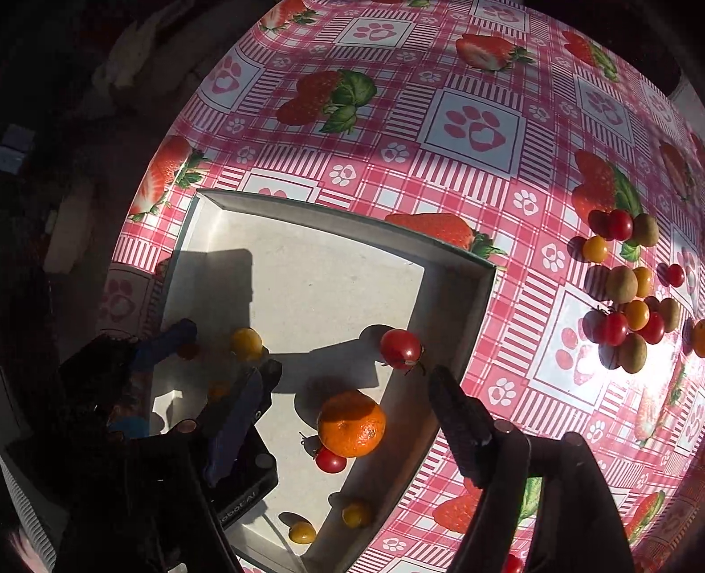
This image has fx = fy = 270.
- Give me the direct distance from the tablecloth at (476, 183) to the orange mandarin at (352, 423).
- 17.0cm.
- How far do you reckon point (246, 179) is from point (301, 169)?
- 5.2cm.
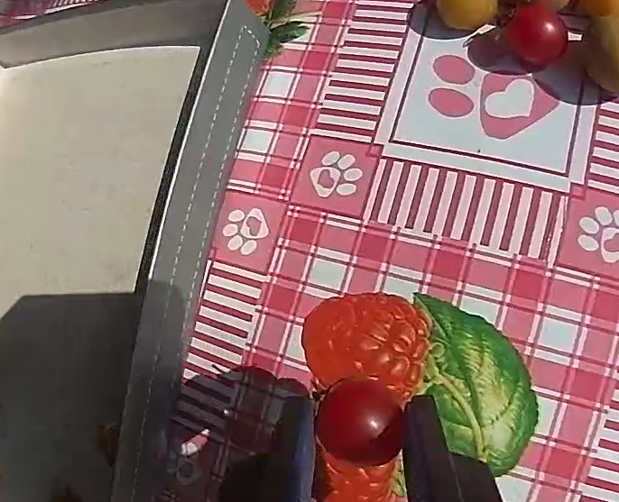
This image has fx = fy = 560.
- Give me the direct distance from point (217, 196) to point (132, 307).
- 6.0cm.
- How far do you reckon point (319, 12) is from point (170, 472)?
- 20.3cm.
